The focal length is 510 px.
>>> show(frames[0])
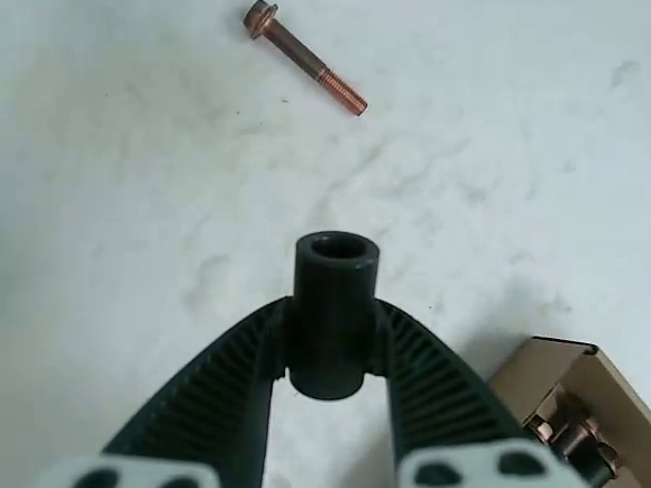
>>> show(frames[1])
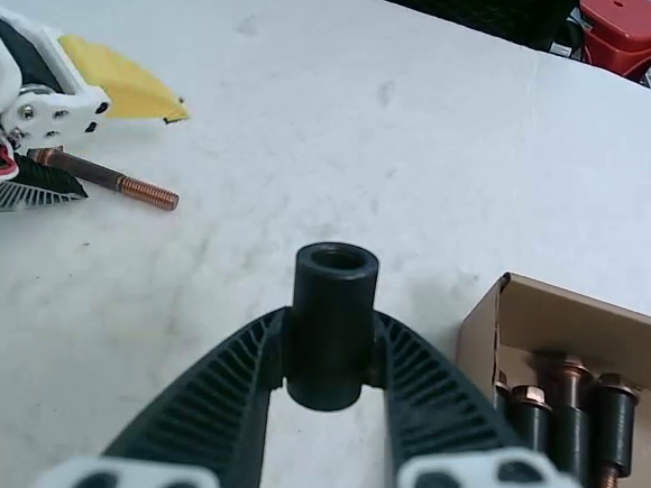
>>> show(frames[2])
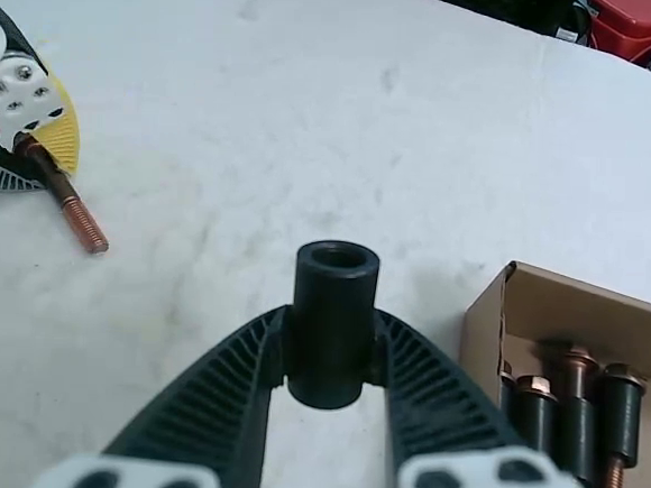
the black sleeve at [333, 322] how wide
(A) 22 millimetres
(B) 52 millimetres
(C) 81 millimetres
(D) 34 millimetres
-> A
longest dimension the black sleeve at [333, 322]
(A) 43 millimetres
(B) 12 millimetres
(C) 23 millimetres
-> A
